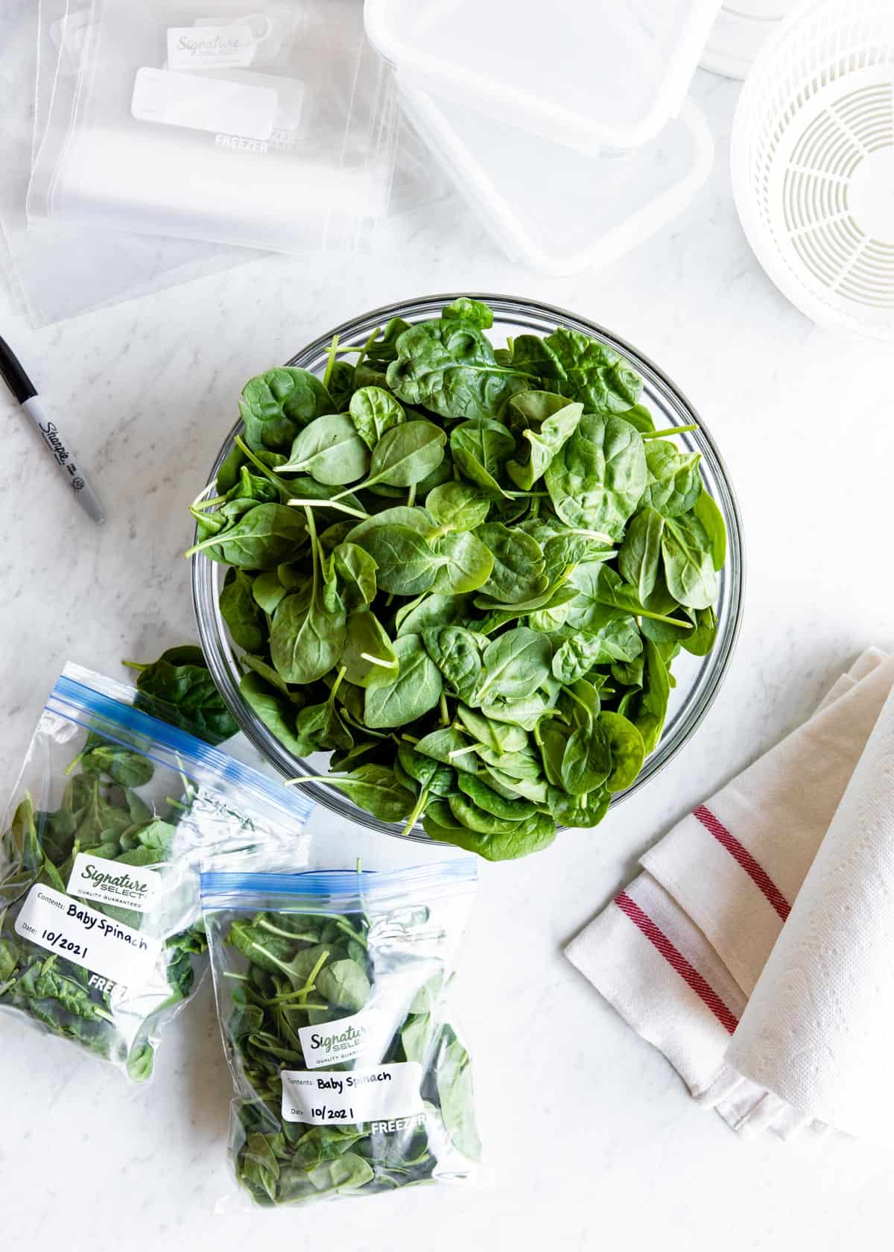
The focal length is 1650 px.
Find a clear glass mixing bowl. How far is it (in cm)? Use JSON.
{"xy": [665, 416], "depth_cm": 99.2}
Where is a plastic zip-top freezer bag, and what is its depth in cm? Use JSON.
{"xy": [342, 1028], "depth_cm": 95.7}
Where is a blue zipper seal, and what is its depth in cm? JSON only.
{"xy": [337, 887], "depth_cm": 100.4}
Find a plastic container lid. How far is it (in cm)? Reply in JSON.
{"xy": [564, 184], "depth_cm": 107.3}
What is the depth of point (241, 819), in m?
1.015
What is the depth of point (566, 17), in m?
1.012
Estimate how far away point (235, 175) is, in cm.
106.0
